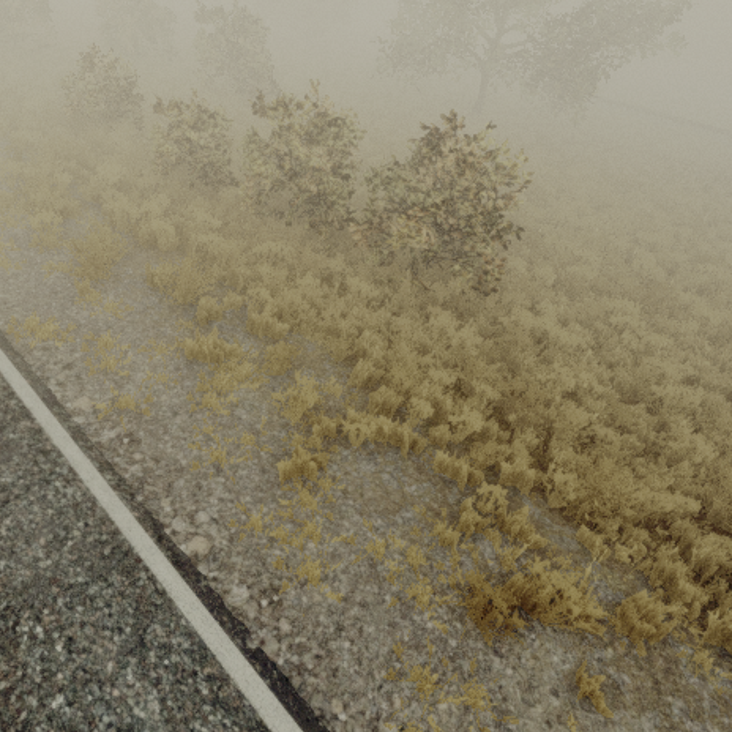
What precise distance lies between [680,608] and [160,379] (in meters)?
6.20

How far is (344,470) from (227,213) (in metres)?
6.45

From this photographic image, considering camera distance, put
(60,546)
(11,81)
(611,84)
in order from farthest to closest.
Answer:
(611,84) > (11,81) > (60,546)

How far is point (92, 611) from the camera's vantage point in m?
4.05

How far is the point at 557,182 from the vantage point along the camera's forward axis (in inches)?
688

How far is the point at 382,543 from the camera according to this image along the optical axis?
17.2ft

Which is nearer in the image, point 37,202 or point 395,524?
point 395,524

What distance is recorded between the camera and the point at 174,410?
6.06 m

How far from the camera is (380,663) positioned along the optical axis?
4.54 metres

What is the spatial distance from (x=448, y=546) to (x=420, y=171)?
625cm

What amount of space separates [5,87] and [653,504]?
64.2 ft

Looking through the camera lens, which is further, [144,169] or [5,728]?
[144,169]

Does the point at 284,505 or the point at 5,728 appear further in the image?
the point at 284,505

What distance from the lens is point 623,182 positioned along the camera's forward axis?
60.4 feet

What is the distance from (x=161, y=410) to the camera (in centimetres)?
601

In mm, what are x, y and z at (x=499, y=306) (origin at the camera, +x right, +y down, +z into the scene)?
(2427, -1147, 9599)

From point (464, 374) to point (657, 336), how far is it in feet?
14.1

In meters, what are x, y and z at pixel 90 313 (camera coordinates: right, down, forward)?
(-4.06, -0.78, 7.01)

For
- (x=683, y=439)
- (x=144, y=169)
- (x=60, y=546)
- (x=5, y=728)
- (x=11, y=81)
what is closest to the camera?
(x=5, y=728)

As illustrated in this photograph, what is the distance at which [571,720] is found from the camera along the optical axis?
4.54 m

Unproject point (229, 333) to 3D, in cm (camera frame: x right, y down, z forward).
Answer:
(-209, -51, 747)

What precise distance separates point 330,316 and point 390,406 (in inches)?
96.5

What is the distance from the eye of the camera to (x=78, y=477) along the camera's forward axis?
4.91m
